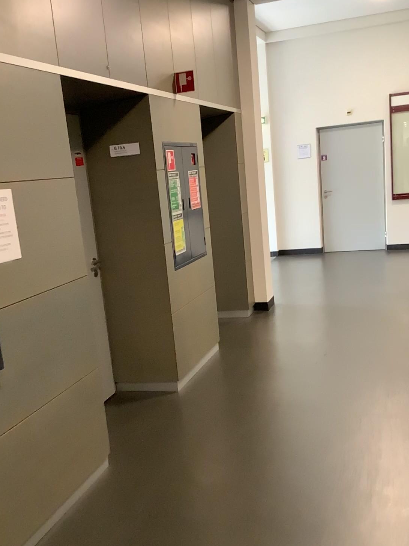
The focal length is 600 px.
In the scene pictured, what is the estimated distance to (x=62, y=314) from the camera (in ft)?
9.62

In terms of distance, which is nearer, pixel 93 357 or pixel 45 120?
pixel 45 120

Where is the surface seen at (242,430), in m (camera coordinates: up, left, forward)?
(-0.95, -0.23, 3.60)

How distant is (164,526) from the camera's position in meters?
2.67

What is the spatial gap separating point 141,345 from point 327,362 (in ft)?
4.79

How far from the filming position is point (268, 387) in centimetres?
425

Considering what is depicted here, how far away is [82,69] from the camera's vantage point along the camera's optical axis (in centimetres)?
314

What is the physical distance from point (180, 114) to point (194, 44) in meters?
0.79

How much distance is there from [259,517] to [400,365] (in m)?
2.19

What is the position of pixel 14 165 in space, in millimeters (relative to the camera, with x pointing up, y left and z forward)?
(461, 814, 2566)

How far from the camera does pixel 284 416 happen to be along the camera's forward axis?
3746mm

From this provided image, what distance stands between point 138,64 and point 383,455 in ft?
9.06

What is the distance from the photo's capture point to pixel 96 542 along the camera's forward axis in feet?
8.49

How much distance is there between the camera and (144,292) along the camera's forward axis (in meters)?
4.23

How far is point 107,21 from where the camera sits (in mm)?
3445

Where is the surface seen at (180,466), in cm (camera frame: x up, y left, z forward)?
(-105, 13, 321)

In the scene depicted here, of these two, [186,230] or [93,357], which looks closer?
[93,357]

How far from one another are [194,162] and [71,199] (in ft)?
6.77

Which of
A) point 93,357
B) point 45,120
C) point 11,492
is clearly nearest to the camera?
point 11,492

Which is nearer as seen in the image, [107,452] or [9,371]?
[9,371]

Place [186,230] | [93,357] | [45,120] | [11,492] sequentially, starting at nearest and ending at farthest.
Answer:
[11,492] → [45,120] → [93,357] → [186,230]

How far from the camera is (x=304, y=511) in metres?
2.70

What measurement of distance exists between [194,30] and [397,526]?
4.04 m
